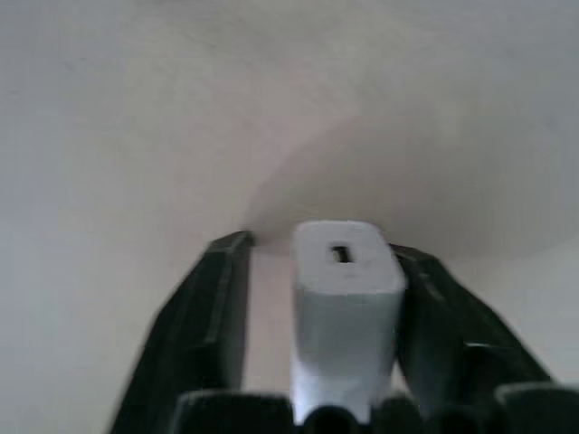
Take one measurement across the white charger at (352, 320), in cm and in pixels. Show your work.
True size: about 2.3 cm
Edge pixels: (293, 320), (397, 321)
Apparent size = sqrt((397 - 293)^2 + (321 - 320)^2) = 104 px
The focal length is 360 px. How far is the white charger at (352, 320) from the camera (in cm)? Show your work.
Distance = focal length * true size / apparent size = 360 * 2.3 / 104 = 8.0 cm
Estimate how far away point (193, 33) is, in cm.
8.7
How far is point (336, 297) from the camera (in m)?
0.075
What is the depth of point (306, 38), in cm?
8.7
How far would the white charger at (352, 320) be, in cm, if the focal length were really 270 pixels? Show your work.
Distance = focal length * true size / apparent size = 270 * 2.3 / 104 = 6.0 cm
